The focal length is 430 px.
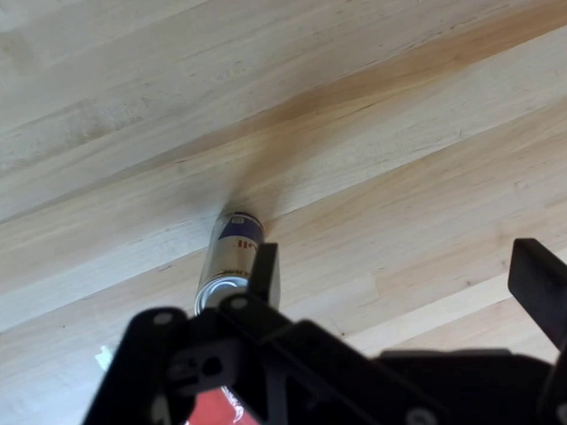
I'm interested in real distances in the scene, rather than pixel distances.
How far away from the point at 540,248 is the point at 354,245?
31.1cm

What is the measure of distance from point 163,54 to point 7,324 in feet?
1.020

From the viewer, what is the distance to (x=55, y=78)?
0.381m

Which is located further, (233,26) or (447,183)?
(447,183)

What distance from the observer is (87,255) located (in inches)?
17.13

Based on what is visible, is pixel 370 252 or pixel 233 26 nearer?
pixel 233 26

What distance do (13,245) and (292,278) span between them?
26.8 cm

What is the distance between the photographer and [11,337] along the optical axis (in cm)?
45.8

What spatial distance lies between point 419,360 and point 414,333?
0.433 metres

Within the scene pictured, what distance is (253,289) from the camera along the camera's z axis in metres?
0.127

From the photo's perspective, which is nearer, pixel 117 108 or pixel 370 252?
pixel 117 108

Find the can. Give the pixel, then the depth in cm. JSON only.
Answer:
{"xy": [235, 245], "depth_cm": 35.3}

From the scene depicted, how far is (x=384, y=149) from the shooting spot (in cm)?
42.1

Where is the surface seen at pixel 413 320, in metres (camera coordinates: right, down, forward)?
(0.149, 0.124, 0.490)

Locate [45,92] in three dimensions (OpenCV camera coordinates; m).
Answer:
(-0.202, -0.103, 0.385)

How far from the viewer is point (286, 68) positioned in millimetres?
391

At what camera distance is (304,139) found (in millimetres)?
412

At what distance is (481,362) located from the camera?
0.093 metres
